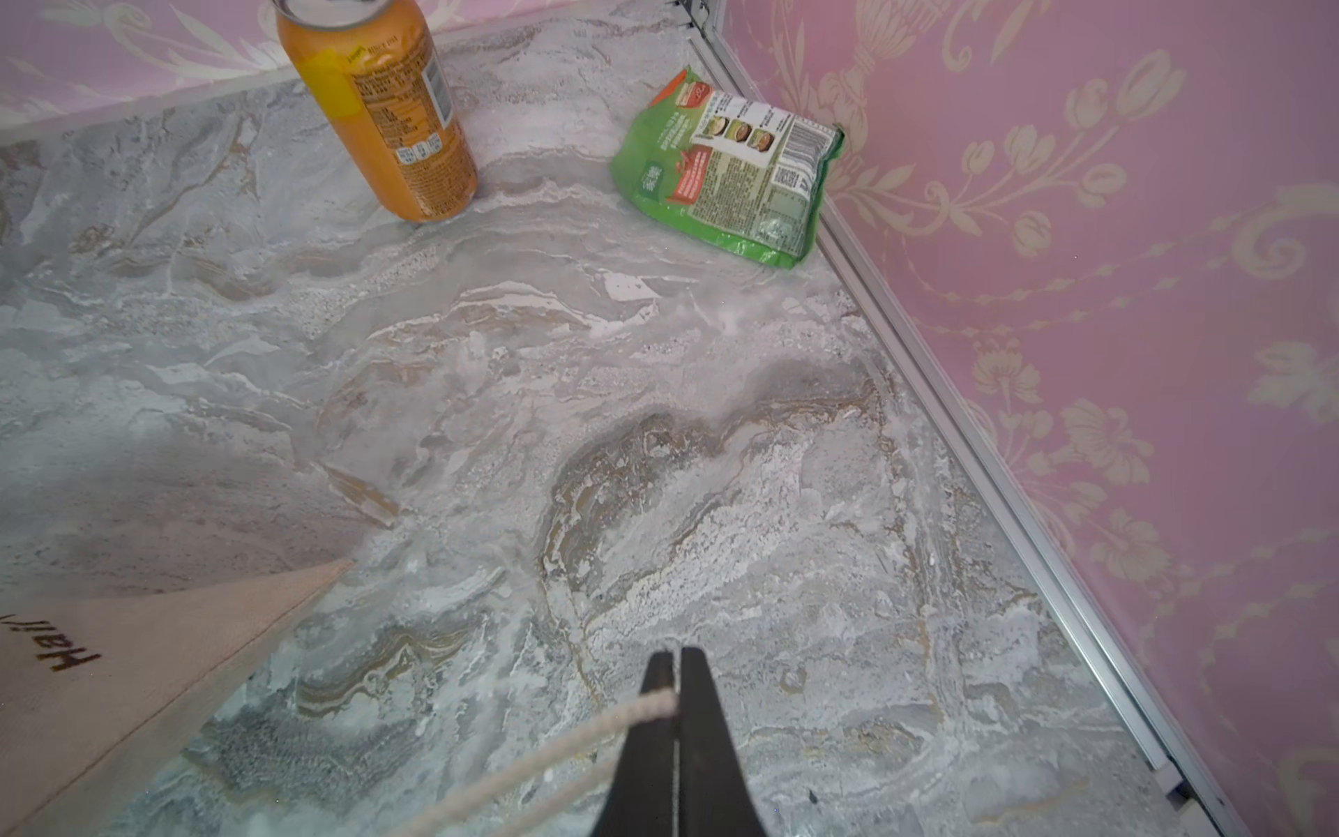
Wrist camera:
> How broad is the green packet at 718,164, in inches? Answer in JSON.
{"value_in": 4.0}
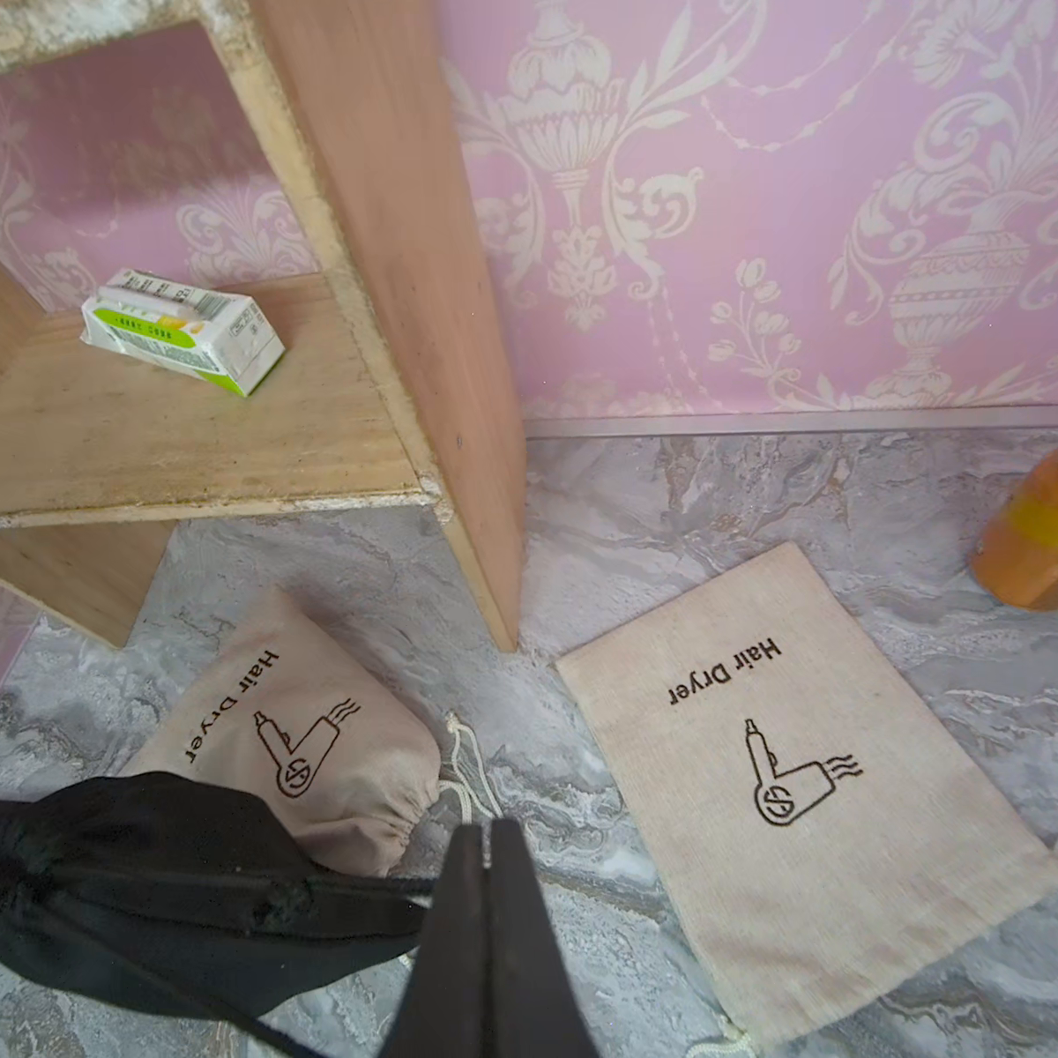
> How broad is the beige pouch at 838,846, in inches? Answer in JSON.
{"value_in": 8.1}
